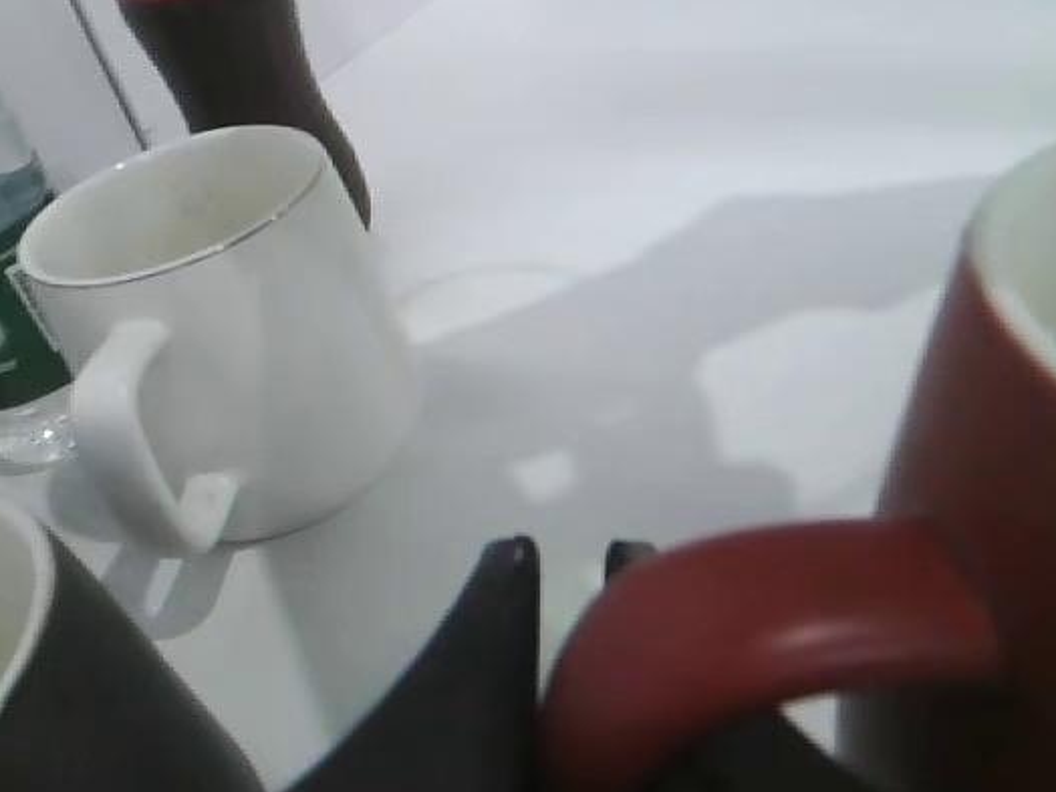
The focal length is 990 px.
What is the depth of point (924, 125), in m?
0.389
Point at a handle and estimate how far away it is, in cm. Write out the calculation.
Position in the image: (768, 611)
Edge pixels: (546, 710), (957, 567)
Size in the image = √((957 − 546)² + (710 − 567)²) = 435 px
Real size ≈ 3.2 cm
Distance from the camera = focal length × real size ÷ size in the image = 990 × 3.2 ÷ 435 = 7.3 cm
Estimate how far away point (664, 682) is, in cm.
6.7
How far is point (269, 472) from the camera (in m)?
0.261
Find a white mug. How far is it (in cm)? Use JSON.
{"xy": [226, 343], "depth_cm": 24.1}
